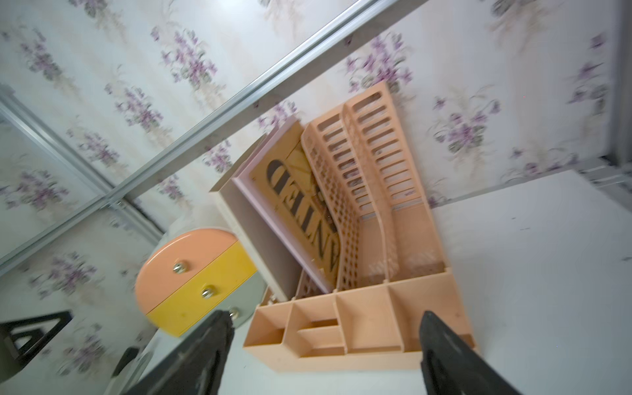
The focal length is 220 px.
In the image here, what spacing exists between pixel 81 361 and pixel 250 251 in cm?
68.1

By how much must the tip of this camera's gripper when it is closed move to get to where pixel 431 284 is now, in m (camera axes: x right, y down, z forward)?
(0.147, 0.058, 0.194)

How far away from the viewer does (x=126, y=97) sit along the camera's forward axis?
0.567m

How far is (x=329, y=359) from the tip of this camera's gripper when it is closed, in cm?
28.6

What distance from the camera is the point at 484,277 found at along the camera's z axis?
1.114ft

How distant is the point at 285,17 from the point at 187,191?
1.871 ft

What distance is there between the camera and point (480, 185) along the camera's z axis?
0.491m

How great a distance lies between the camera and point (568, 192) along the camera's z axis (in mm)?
371

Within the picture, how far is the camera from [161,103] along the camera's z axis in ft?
1.833

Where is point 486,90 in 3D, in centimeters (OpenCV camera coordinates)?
(30.8, -18.1, 40.6)

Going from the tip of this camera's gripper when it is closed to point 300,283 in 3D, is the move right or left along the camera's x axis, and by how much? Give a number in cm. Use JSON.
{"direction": "left", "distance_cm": 3.2}

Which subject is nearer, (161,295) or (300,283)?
(300,283)

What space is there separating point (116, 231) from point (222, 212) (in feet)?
2.285

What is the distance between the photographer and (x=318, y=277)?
33.2cm

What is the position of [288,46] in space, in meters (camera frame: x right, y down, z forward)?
(-0.060, -0.282, 0.449)

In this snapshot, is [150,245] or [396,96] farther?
[150,245]

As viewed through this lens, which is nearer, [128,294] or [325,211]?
[325,211]

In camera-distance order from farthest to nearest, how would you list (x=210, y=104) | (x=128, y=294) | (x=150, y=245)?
(x=150, y=245) → (x=128, y=294) → (x=210, y=104)

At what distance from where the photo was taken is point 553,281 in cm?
29.3

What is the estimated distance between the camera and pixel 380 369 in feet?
1.036

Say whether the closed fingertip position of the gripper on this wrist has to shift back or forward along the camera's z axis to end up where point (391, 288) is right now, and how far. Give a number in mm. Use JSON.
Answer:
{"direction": "forward", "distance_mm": 210}

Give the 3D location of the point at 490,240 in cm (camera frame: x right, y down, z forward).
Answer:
(29.3, 7.1, 37.6)

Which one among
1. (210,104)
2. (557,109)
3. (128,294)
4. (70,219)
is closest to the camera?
(557,109)

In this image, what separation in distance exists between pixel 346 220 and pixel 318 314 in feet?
0.606

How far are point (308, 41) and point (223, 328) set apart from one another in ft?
1.410

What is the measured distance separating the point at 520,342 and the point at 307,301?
275 mm

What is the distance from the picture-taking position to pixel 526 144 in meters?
0.436
